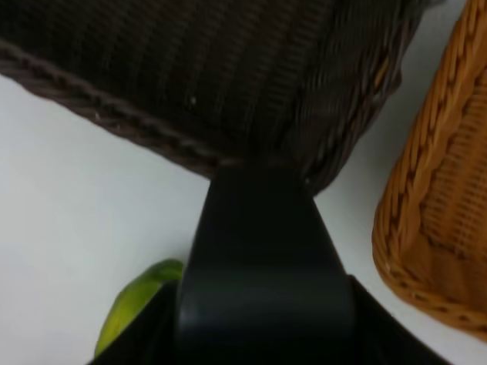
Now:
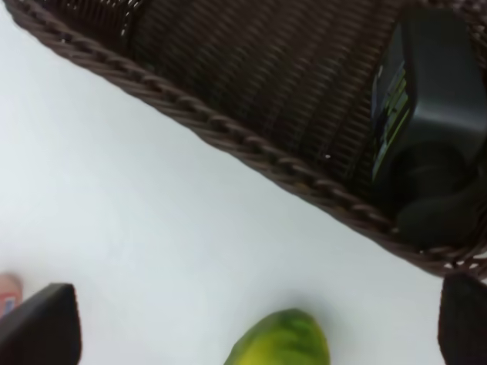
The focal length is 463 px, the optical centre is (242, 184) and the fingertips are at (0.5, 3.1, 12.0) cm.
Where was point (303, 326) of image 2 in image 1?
[172, 273]
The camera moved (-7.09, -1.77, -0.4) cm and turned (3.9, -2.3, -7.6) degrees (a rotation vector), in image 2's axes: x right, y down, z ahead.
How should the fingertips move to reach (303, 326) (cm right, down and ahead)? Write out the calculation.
In image 1: (172, 273)
Lens distortion: small
Without the rotation = (172, 273) rotated by (-3.9, 2.3, 7.6) degrees = (177, 296)
Shift in x = 177 - 303 = -126 px
Pixels from centre = 177 - 242 = -65 px
Depth = (focal length * move right - pixels from centre * move ahead) / shift = (463 * (-7.09) - (-65) * (-0.4)) / (-126) = (-3282.67 - 26) / (-126) = -3308.67 / (-126) = 26.3 cm
Right of the camera = (x - centre x) * depth / focal length = (303 - 242) * 26.3 / 463 = 3.5 cm
Down from the camera = (y - centre y) * depth / focal length = (326 - 184) * 26.3 / 463 = 8.1 cm
From the fingertips = (right, down, depth) - fingertips = (3.5, 8.1, 26.3) - (0.5, 3.1, 12.0) = (3.0, 5.0, 14.3) cm
Is that point where the fingertips would close? no
